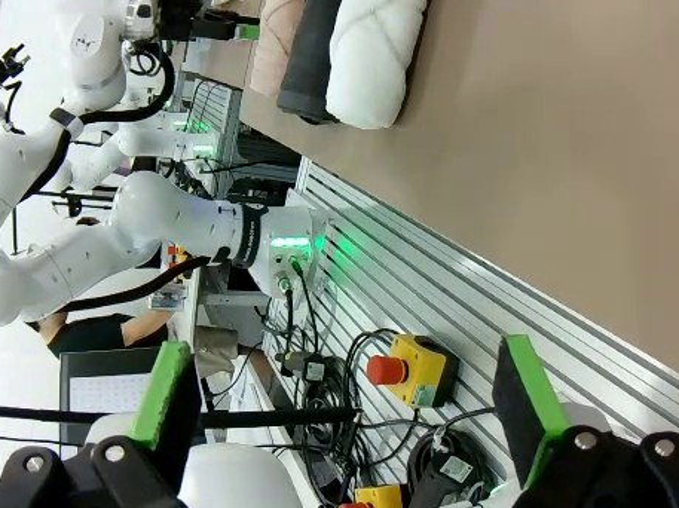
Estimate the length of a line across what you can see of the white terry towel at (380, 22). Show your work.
Real size ≈ 8.5 cm
Edge pixels: (337, 12), (418, 31)
Size in pixels = √((418 - 337)² + (31 - 12)²) = 83 px
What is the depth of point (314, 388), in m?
0.967
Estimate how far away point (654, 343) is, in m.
0.280
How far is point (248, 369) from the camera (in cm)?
131.6
